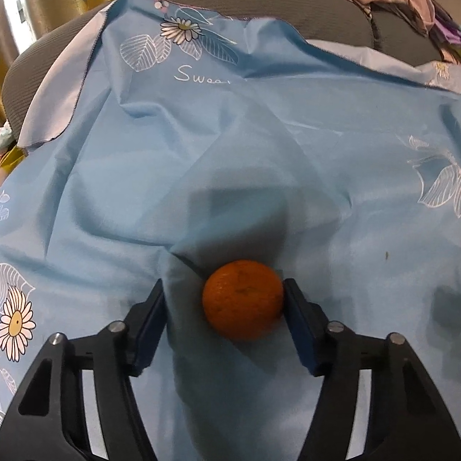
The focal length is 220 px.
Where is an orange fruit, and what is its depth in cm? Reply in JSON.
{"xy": [243, 293], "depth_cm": 9.8}
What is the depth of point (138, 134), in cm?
20.8
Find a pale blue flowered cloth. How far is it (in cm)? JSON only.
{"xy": [215, 140], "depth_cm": 15.8}
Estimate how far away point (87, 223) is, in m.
0.142
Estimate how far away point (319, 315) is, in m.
0.084
